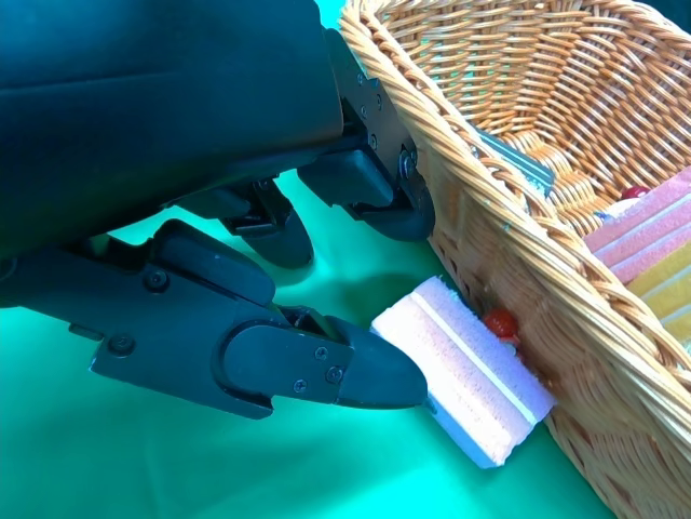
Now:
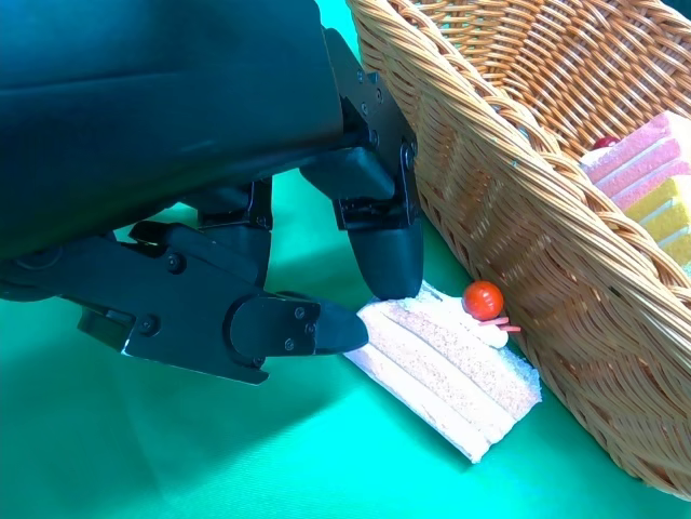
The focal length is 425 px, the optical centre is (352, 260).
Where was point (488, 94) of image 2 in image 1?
[485, 156]
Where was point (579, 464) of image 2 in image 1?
out of view
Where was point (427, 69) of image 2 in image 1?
[426, 131]
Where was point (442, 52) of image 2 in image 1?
[442, 113]
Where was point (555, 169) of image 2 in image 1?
[550, 235]
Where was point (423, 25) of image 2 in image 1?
[426, 87]
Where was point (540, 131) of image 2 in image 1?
[535, 195]
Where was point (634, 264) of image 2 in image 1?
[629, 342]
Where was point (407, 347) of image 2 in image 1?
hidden
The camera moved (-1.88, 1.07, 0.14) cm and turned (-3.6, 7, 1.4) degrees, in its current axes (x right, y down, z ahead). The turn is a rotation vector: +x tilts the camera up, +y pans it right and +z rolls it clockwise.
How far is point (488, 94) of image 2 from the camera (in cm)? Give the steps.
In image 1: (485, 156)
Lens distortion: small
Without the rotation = (485, 156) rotated by (3.6, -7, -1.4) degrees = (429, 128)
Parallax in x = 429 − 488 = -59 px
Pixels from centre = 429 − 352 = 77 px
Depth = (focal length × move right − pixels from centre × move ahead) / parallax = (425 × (-1.88) − 77 × 0.14) / (-59) = (-799 − 10.78) / (-59) = -809.78 / (-59) = 13.7 cm
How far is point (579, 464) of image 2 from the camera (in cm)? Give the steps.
In image 1: out of view, so can't triangulate
Depth by eye ≈ 17.0 cm
